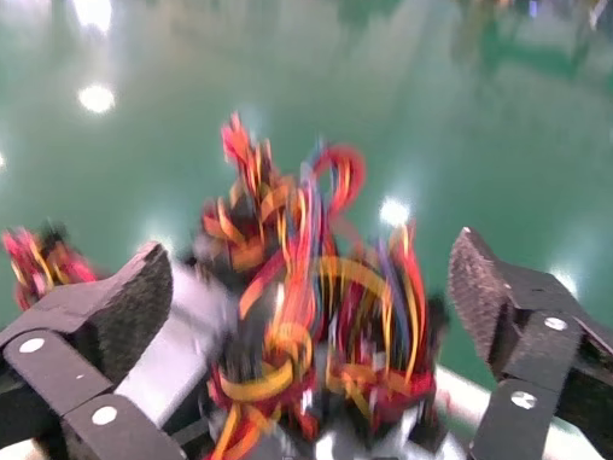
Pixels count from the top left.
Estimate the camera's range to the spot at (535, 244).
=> 2.172 meters.
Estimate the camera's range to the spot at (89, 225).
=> 1.662 meters.
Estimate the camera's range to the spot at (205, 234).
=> 0.368 meters.
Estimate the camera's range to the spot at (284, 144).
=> 2.290 meters.
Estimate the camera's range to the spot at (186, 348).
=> 0.321 meters.
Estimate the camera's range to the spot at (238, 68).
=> 2.700 meters.
